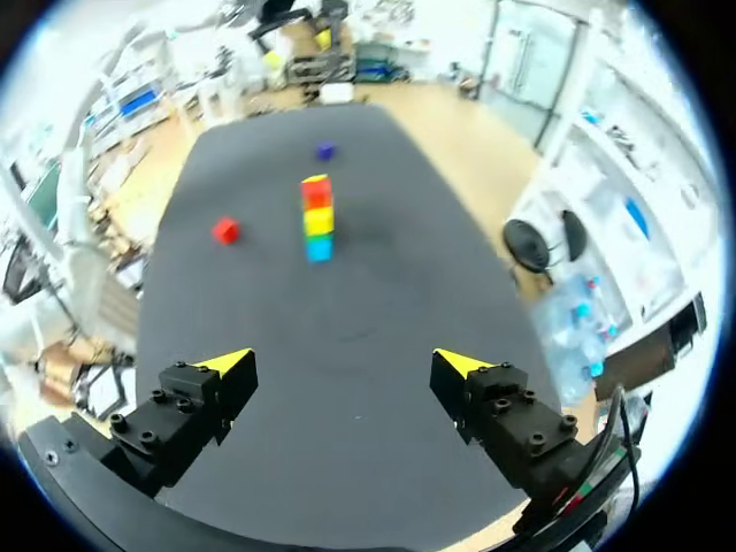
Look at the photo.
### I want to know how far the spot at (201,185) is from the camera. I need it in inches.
The distance between the lens and the spot at (201,185) is 19.7 inches.

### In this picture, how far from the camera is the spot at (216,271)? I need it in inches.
The spot at (216,271) sits 14.6 inches from the camera.

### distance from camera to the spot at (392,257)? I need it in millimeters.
The spot at (392,257) has a depth from the camera of 399 millimeters.

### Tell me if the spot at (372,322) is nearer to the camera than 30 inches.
yes

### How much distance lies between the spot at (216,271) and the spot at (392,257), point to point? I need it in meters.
The spot at (216,271) and the spot at (392,257) are 0.301 meters apart.

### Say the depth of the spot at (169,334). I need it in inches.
The spot at (169,334) has a depth from the camera of 12.0 inches.

